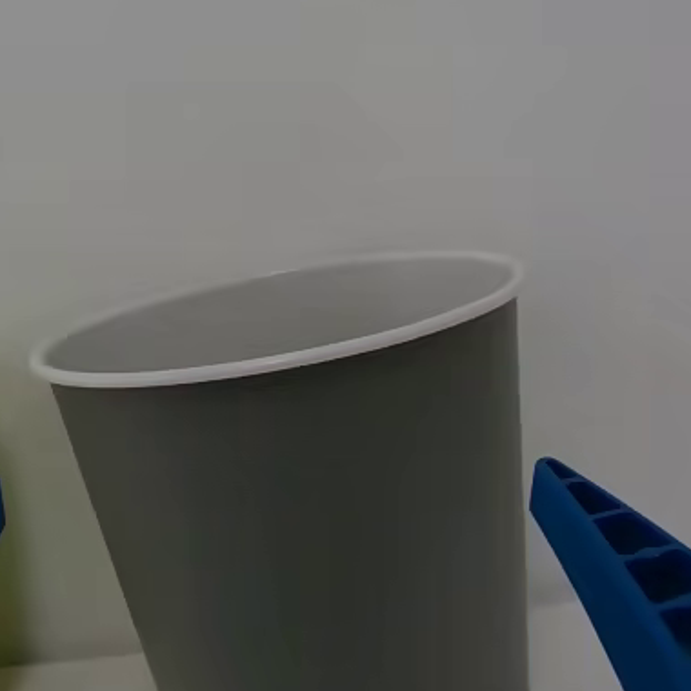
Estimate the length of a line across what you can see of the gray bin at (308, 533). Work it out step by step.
True size ≈ 16.5 cm
Edge pixels: (113, 565), (524, 554)
Apparent size = √((524 - 113)² + (565 - 554)²) = 411 px
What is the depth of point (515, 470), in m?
0.278
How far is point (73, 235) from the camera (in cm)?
42.1
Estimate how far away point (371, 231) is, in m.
0.409
